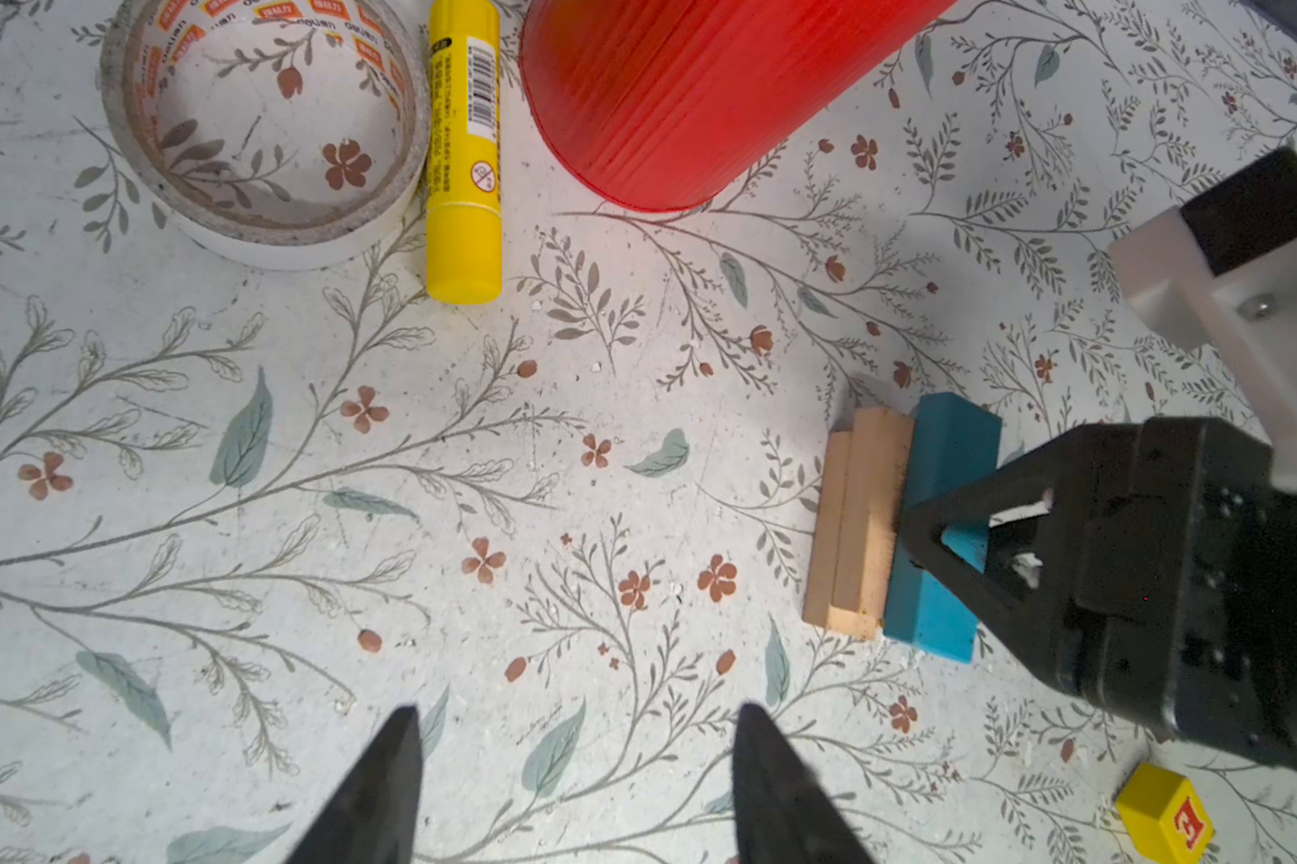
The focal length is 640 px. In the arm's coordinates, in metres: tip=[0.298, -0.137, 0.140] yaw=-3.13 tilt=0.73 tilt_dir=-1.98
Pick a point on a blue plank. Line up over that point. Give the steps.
Blue plank: at (931, 621)
Spot straight below the gripper: (436, 616)
Error right in the image: about 0.166 m
Error up in the image: about -0.005 m
Image right, in the arm's axes = (cos(yaw), sin(yaw)) = (cos(-3.13), sin(-3.13)) = (-1.000, -0.012)
Image up, in the arm's axes = (-sin(yaw), cos(yaw)) = (0.012, -1.000)
Move = error right * image right + error up * image up = 0.166 * (-1.000, -0.012) + (-0.005) * (0.012, -1.000) = (-0.166, 0.003) m
New position = tip + move = (0.298, -0.137) + (-0.166, 0.003) = (0.132, -0.134) m
Distance to move = sqrt((-0.166)^2 + 0.003^2) = 0.166 m
Lined up to begin with (within 0.02 m)? 0.166 >= 0.02, so no
